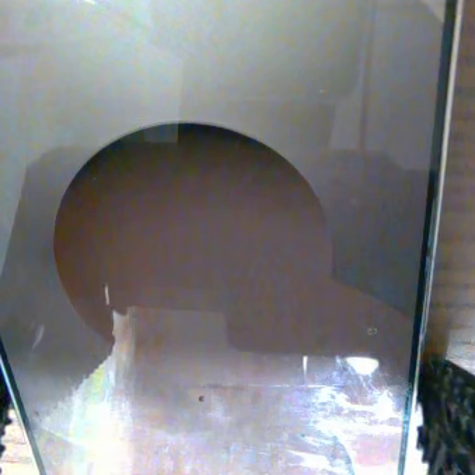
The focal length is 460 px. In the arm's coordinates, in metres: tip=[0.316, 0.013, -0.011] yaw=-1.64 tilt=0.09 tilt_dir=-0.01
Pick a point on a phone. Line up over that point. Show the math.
Phone: at (192, 251)
Going straight down, the gripper lands at: (220, 384)
Offset right in the picture ≈ -0.004 m
Offset up in the picture ≈ 0.034 m
Picture right, in the arm's axes = (cos(yaw), sin(yaw)) = (cos(-1.64), sin(-1.64)) = (-0.069, -0.998)
Picture up, in the arm's axes = (-sin(yaw), cos(yaw)) = (0.998, -0.069)
Move = offset right × picture right + offset up × picture up = -0.004 × (-0.069, -0.998) + 0.034 × (0.998, -0.069) = (0.034, 0.002) m
Target = tip + move = (0.316, 0.013) + (0.034, 0.002) = (0.350, 0.015) m
Distance to move = √(0.034² + 0.002²) = 0.034 m
Lined up before moving (within 0.02 m)? 0.034 ≥ 0.02, so no
